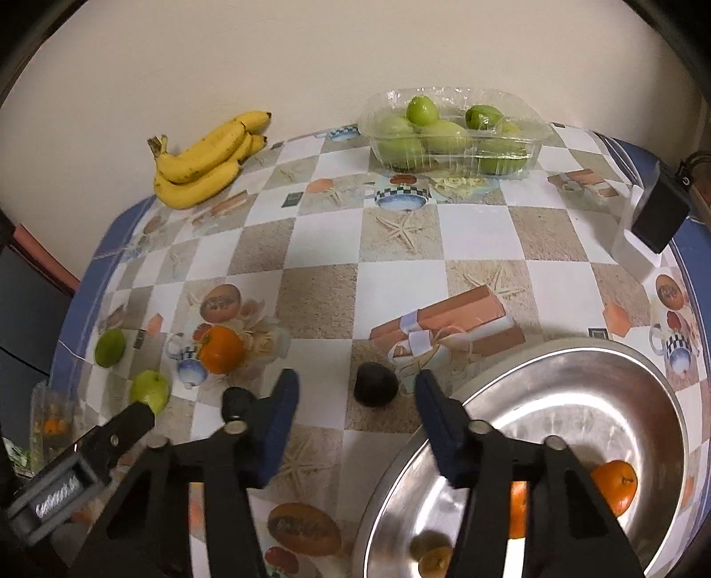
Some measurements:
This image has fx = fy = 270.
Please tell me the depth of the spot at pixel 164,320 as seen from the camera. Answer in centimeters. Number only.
24.8

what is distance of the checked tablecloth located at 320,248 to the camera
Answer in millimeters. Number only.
230

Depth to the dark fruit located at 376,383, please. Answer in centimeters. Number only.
15.0

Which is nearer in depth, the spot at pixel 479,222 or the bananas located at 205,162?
spot at pixel 479,222

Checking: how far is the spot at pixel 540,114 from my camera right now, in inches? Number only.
9.8

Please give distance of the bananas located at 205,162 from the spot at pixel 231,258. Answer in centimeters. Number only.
17.5

